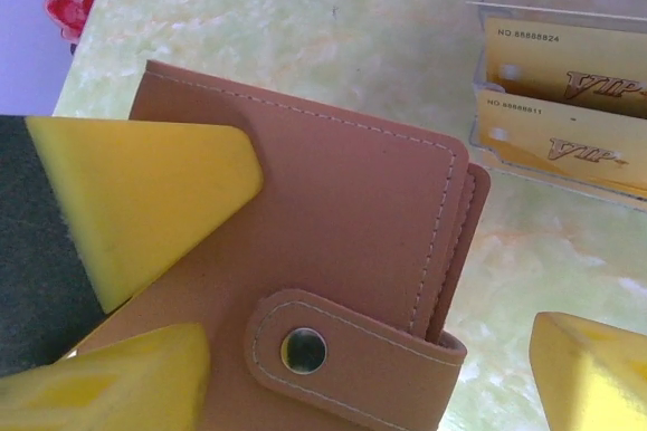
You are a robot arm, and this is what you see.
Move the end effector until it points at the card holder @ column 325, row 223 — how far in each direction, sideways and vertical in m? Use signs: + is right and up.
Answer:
(-0.010, 0.020)
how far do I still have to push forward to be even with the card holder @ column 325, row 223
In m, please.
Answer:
0.014
